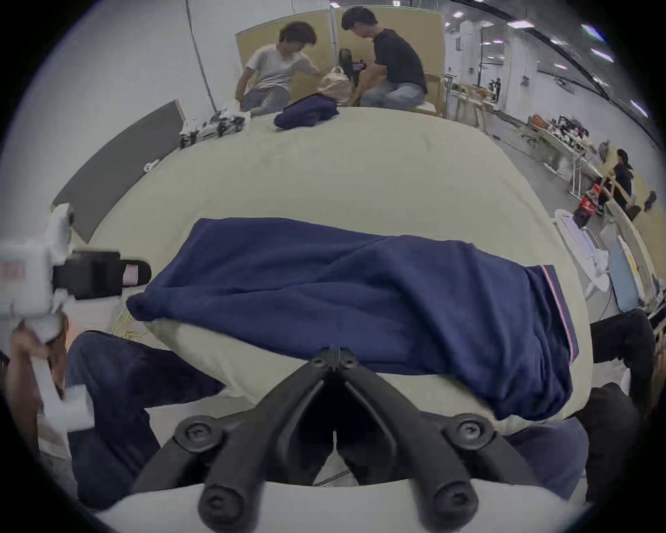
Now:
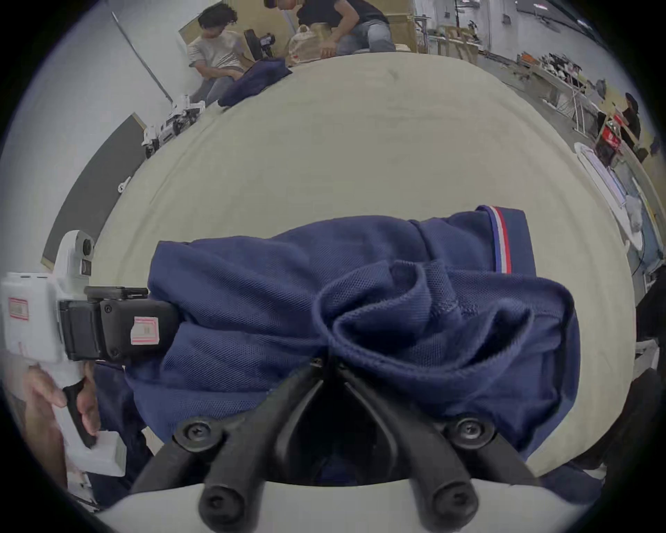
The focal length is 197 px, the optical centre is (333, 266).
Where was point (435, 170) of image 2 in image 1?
[455, 226]
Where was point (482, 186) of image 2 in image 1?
[480, 239]
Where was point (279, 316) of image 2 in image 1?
[387, 283]
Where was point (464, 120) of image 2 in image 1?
[475, 193]
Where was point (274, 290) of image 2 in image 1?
[387, 269]
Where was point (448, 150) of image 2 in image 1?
[463, 215]
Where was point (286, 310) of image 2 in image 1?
[392, 281]
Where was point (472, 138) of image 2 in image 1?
[478, 208]
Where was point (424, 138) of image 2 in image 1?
[449, 204]
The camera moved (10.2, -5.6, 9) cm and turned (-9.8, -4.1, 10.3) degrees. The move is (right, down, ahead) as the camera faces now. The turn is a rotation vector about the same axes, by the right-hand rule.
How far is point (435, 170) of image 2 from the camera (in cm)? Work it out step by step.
Same point in image 1: (455, 226)
Lens distortion: too large to triangulate
Depth by eye ≈ 15.4 cm
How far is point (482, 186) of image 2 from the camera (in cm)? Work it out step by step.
Same point in image 1: (480, 239)
Lens distortion: too large to triangulate
Depth by eye ≈ 13.6 cm
